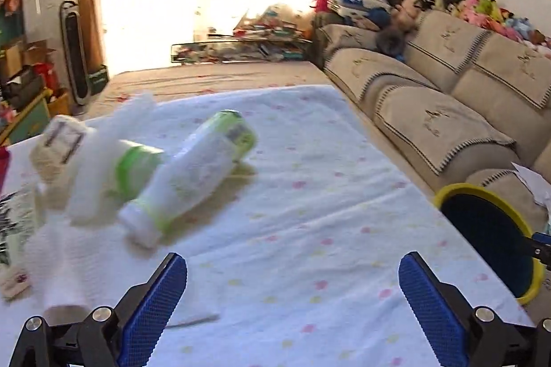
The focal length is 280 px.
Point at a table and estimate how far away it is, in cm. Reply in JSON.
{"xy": [337, 229], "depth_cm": 24.9}
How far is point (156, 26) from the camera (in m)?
2.09
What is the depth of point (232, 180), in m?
0.28
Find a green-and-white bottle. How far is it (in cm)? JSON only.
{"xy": [196, 177], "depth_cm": 21.9}
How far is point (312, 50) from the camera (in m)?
2.33
